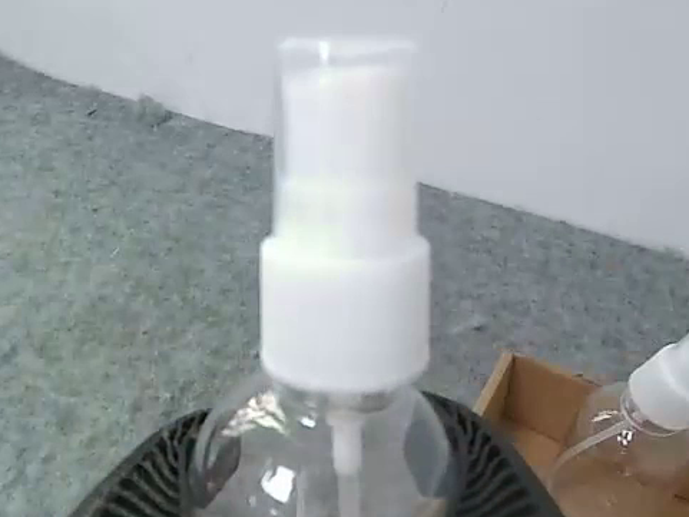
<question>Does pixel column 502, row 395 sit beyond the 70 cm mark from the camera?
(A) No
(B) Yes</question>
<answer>(A) No</answer>
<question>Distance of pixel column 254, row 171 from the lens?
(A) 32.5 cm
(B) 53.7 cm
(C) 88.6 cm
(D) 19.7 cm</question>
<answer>(B) 53.7 cm</answer>
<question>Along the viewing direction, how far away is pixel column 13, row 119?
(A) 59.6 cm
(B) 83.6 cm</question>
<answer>(A) 59.6 cm</answer>
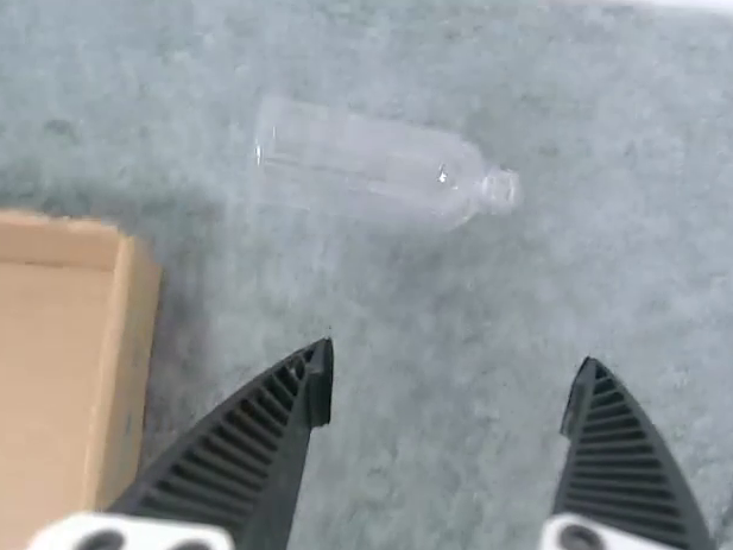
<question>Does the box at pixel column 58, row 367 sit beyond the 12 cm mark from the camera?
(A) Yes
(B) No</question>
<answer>(A) Yes</answer>
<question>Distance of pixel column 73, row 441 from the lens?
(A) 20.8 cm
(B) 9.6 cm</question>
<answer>(A) 20.8 cm</answer>
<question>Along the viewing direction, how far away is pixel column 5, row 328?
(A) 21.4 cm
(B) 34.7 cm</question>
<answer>(A) 21.4 cm</answer>
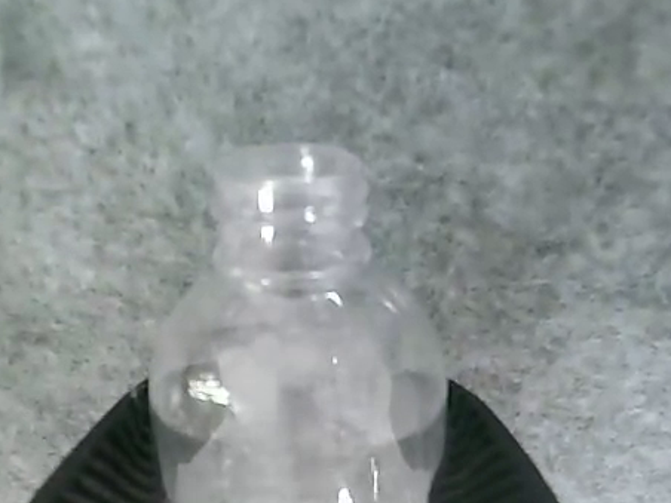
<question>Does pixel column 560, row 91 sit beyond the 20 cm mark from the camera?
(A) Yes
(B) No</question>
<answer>(B) No</answer>
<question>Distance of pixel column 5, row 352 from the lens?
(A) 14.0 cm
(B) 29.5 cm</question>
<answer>(A) 14.0 cm</answer>
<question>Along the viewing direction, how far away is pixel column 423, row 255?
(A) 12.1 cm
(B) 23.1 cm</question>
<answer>(A) 12.1 cm</answer>
